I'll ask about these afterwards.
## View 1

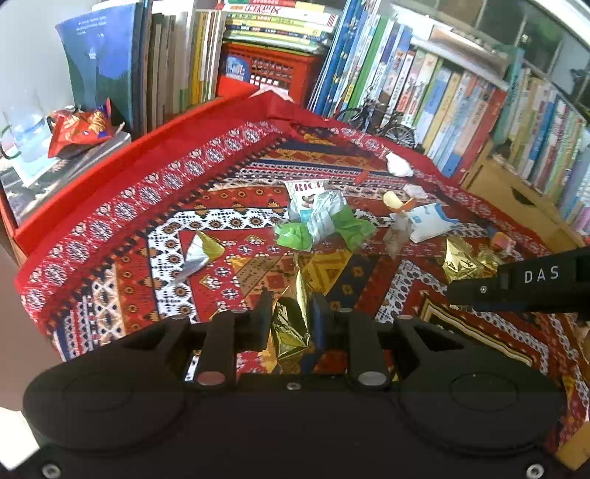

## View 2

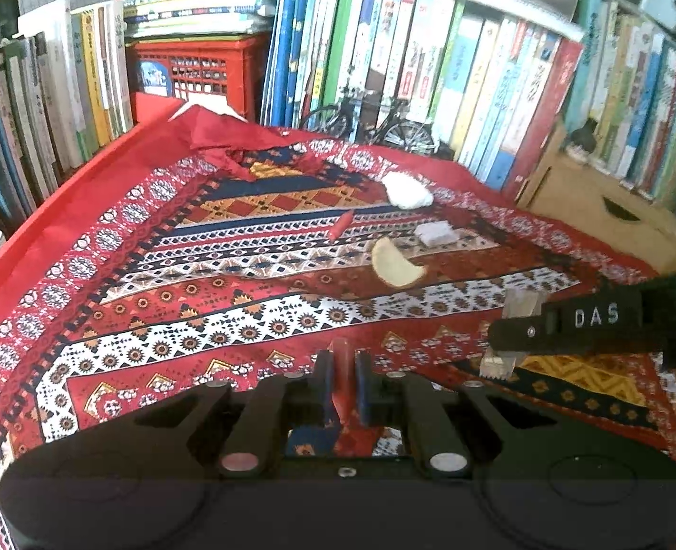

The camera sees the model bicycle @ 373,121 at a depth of 41 centimetres.
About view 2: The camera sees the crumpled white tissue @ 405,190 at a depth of 37 centimetres.
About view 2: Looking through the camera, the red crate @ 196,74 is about 40 centimetres away.
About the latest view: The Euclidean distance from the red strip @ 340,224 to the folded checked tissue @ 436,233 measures 10 centimetres.
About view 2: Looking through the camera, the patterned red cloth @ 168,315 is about 27 centimetres away.
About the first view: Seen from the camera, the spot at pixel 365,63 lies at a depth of 44 centimetres.
